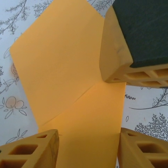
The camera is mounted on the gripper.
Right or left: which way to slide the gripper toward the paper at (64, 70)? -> Left
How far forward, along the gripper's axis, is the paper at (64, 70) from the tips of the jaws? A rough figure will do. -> 4 cm
